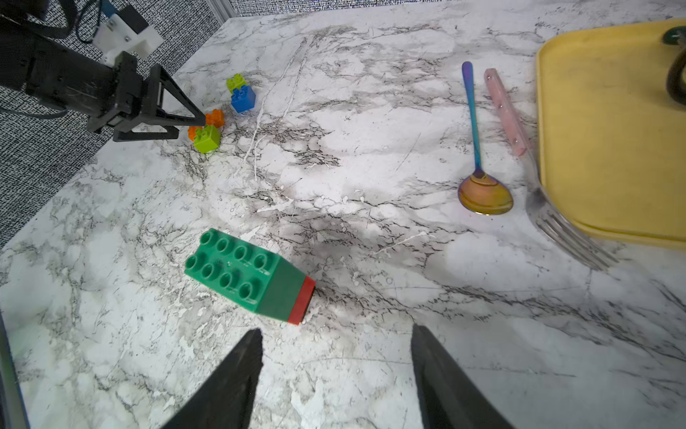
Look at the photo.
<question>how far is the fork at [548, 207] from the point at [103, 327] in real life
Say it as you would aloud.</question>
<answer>eighteen inches</answer>
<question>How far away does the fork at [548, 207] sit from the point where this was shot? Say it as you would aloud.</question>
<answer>seven inches</answer>
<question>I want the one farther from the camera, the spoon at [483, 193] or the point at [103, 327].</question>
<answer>the point at [103, 327]</answer>
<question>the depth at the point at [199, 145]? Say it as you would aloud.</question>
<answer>fifteen inches</answer>
